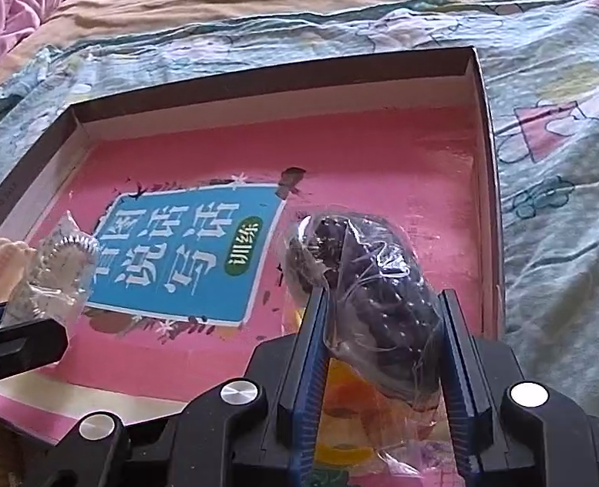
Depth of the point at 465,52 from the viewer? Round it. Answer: about 23 cm
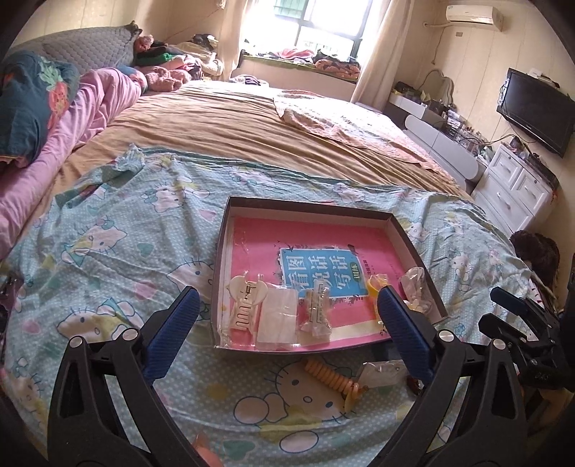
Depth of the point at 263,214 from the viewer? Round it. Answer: about 35 cm
